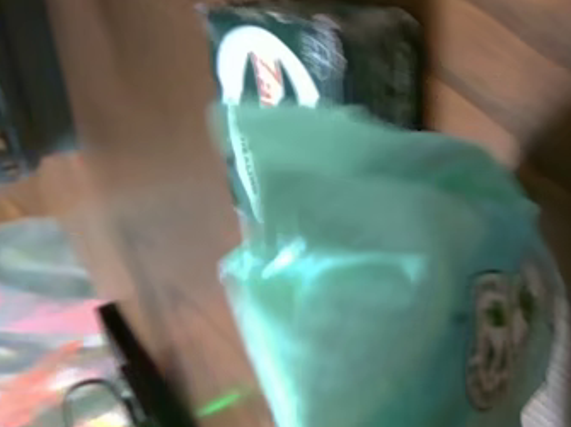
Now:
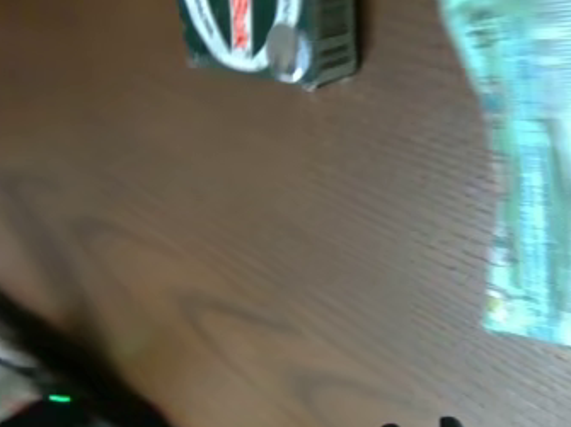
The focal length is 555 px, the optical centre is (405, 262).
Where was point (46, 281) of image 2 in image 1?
[150, 324]
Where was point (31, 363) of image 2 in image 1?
[131, 395]
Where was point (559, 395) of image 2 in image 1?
out of view
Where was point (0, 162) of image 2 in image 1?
[122, 214]
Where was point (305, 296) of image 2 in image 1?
out of view
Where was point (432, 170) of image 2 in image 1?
hidden
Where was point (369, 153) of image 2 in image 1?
hidden
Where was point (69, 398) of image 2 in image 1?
out of view
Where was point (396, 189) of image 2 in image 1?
hidden
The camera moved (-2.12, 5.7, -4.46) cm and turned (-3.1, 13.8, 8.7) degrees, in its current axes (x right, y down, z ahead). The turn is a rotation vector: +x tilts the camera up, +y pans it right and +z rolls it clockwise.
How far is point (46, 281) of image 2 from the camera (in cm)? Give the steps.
In image 1: (150, 324)
Lens distortion: small
Without the rotation = (150, 324) rotated by (3.1, -13.8, -8.7) degrees = (-20, 356)
Disparity in y = 356 - 281 = 75 px
Pixels from centre = 356 - 262 = 94 px
Depth = (focal length × move down - pixels from centre × move ahead) / disparity = (555 × 5.7 - 94 × (-4.46)) / 75 = (3163.5 - (-419.24)) / 75 = 3582.74 / 75 = 47.8 cm
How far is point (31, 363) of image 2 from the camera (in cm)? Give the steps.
In image 1: (131, 395)
Lens distortion: small
Without the rotation = (131, 395) rotated by (3.1, -13.8, -8.7) degrees = (-29, 439)
Disparity in y = 439 - 363 = 76 px
Pixels from centre = 439 - 262 = 177 px
Depth = (focal length × move down - pixels from centre × move ahead) / disparity = (555 × 5.7 - 177 × (-4.46)) / 76 = (3163.5 - (-789.42)) / 76 = 3952.92 / 76 = 52.0 cm
